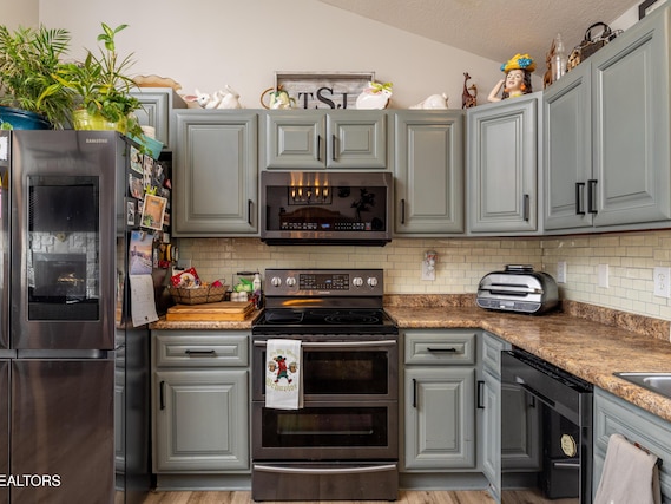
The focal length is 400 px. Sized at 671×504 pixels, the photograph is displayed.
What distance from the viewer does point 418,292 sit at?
266cm

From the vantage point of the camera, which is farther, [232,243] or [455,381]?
[232,243]

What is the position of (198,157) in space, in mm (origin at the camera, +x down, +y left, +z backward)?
(-540, 783, -2291)

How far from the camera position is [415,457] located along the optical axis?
2073mm

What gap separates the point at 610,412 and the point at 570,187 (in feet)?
3.43

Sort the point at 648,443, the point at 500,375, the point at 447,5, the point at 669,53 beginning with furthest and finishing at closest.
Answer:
1. the point at 447,5
2. the point at 500,375
3. the point at 669,53
4. the point at 648,443

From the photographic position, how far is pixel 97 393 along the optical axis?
1707mm

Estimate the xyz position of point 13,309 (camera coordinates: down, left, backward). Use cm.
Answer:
(24, 134, -166)

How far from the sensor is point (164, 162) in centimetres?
231

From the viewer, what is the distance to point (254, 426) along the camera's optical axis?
2.01 meters

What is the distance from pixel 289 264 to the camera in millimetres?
2632

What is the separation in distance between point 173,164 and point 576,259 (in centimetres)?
238

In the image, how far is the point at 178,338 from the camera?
2.03m

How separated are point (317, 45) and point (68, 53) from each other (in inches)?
62.7

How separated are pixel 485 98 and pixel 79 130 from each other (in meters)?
2.32

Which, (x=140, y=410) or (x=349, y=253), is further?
(x=349, y=253)

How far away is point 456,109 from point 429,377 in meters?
1.57

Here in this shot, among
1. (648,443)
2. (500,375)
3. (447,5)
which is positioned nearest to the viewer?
(648,443)

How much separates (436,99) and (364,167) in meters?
0.59

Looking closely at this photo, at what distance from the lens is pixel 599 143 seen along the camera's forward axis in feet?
5.26

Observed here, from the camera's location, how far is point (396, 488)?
79.6 inches

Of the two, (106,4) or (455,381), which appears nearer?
(455,381)

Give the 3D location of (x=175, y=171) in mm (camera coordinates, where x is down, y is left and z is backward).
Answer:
(-459, 917, -2287)
